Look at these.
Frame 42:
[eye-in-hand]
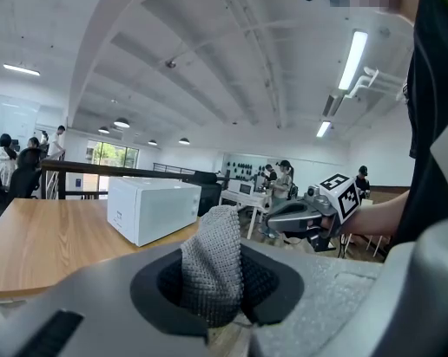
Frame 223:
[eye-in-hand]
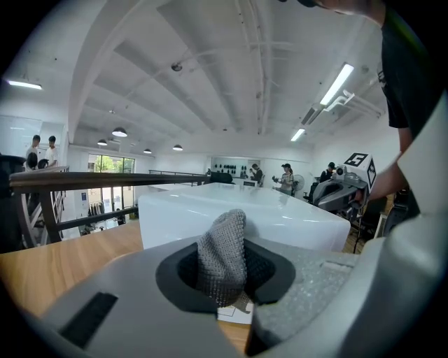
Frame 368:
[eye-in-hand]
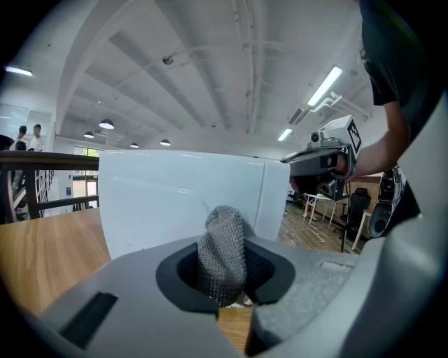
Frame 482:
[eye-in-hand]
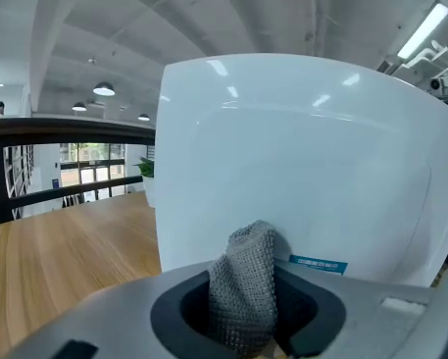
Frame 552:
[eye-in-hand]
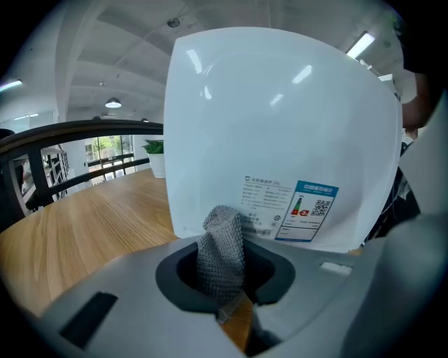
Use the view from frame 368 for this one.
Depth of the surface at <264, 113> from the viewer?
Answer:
3.57 m
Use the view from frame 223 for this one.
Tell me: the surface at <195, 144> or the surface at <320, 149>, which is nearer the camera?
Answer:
The surface at <320, 149>
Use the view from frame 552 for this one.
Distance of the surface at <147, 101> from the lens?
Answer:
4.48 m
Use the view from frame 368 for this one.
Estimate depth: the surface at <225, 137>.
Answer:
5.71 m
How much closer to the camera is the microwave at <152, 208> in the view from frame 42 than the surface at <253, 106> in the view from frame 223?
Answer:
2.88 m
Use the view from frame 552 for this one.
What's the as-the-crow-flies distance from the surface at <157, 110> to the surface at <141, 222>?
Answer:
8.13 m
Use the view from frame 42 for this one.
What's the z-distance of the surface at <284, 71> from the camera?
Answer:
2.31 m
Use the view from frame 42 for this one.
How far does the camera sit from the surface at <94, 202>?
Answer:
0.74 m
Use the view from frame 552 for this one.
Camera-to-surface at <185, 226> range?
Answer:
0.11 m
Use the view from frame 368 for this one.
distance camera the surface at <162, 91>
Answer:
2.85 m
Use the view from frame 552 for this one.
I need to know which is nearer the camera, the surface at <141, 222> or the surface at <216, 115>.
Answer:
The surface at <216, 115>
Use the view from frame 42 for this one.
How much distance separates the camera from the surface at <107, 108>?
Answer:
4.66 m
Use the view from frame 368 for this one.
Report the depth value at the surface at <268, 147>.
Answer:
5.39 m
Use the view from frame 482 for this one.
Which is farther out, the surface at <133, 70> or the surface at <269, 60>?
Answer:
The surface at <133, 70>
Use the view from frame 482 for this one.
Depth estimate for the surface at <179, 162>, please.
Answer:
0.11 m
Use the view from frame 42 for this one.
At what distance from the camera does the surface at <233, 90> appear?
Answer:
3.59 m
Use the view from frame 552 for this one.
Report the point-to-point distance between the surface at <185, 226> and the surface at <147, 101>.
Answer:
7.63 m
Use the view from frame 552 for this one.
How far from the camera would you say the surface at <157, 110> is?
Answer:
5.48 m
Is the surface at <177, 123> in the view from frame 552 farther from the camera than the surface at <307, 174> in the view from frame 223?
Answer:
Nope
